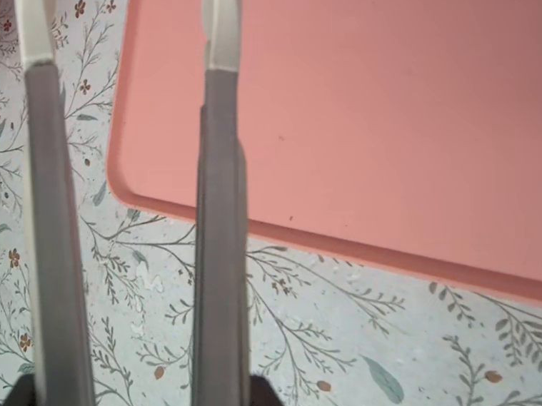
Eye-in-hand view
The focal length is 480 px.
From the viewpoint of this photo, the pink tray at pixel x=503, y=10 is 0.279 m away.
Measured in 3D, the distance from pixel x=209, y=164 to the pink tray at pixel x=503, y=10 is 0.241 m.
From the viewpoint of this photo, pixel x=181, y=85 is 0.368 m away.
